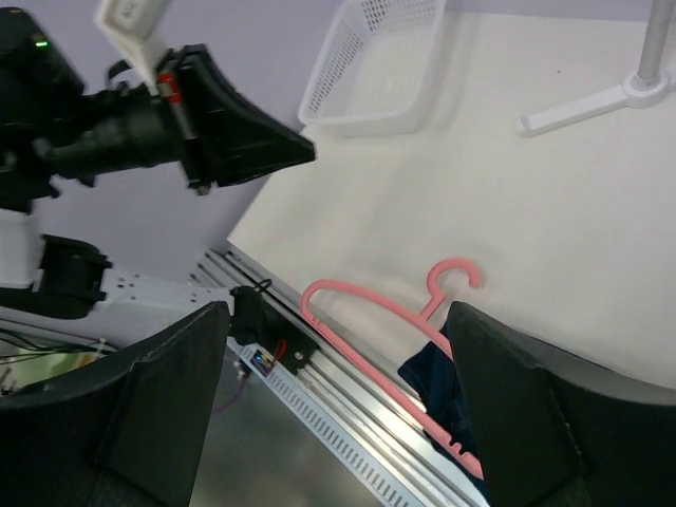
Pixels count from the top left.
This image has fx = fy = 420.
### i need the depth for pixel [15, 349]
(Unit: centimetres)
The depth is 79.1 cm.

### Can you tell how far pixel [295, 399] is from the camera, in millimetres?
It's 724 mm away.

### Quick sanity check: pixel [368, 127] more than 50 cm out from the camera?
yes

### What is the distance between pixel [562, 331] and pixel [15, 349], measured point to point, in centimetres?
approx 96.6 cm

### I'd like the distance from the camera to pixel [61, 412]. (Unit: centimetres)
6.2 cm from the camera.

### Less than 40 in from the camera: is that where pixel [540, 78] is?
yes

